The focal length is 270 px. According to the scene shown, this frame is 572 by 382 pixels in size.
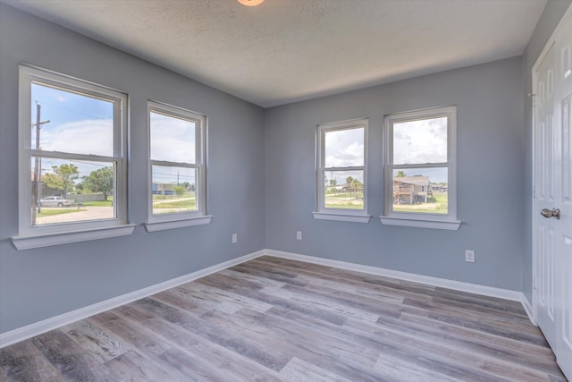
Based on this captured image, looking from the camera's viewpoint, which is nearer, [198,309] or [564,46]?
[564,46]

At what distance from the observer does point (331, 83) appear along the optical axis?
3312mm

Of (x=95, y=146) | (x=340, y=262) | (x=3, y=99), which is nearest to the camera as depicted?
(x=3, y=99)

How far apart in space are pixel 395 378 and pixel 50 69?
10.8ft

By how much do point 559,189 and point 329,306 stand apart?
1891 mm

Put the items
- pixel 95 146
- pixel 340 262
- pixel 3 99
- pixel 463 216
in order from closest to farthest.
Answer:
1. pixel 3 99
2. pixel 95 146
3. pixel 463 216
4. pixel 340 262

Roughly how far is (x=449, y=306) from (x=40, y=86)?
396 cm

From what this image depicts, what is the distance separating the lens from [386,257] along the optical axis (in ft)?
10.9

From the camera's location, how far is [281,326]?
7.11ft

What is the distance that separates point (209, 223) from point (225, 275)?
0.70 meters

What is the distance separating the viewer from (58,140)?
2.18m

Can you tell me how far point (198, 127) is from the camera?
3.40 m

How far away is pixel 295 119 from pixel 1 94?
3.09 meters

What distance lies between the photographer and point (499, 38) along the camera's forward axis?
2.28m

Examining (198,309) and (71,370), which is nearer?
(71,370)

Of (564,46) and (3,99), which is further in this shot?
(3,99)

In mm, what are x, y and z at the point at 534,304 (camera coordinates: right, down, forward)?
(2008, 916, 2143)

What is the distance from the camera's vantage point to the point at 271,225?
4.35 meters

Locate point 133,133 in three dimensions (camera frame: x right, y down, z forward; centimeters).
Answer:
(-152, -57, 264)

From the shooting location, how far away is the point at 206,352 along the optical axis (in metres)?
1.82

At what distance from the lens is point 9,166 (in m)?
1.90

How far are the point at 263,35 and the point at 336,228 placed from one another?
8.27 ft

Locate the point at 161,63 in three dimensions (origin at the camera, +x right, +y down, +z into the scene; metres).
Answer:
(-1.31, -1.33, 2.79)
